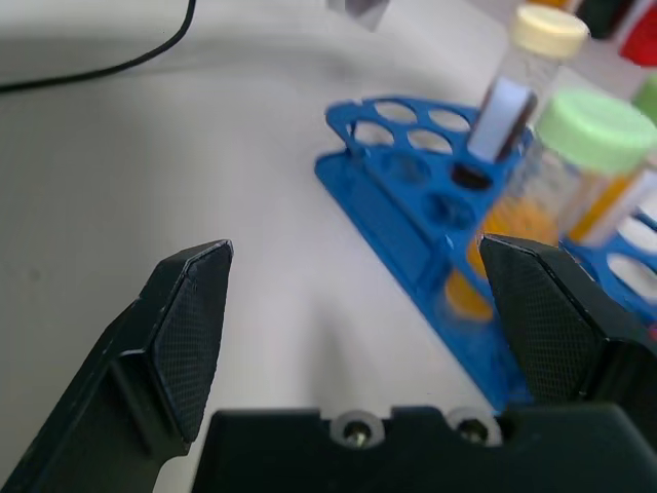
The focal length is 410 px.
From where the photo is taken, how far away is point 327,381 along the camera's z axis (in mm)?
180

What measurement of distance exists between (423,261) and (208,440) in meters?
0.171

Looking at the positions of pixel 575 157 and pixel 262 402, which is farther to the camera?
pixel 262 402

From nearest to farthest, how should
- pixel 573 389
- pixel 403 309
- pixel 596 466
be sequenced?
pixel 596 466 → pixel 573 389 → pixel 403 309

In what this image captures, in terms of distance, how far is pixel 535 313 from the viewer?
78mm

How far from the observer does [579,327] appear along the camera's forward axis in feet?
0.214

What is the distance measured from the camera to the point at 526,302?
0.268 feet

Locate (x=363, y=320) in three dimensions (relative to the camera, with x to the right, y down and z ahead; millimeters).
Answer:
(21, 38, 204)

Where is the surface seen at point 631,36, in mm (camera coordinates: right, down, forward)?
(403, -273, 522)

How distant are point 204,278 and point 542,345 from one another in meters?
0.068

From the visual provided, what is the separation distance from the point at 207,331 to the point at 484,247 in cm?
7.1

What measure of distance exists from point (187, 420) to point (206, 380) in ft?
0.037

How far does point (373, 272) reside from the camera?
0.741 ft

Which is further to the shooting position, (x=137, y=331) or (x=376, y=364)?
(x=376, y=364)

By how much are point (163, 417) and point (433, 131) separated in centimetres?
23.0

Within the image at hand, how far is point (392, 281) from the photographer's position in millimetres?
224

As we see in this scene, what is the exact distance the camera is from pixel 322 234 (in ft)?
0.786

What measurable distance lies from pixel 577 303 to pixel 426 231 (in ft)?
0.393

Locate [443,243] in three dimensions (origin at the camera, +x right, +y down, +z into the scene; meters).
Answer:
(0.054, -0.001, 0.180)

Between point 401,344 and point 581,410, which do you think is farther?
point 401,344

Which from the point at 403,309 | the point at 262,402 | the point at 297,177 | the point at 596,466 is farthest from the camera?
the point at 297,177

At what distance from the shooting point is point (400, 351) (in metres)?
0.196

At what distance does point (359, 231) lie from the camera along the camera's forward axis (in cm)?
24.0
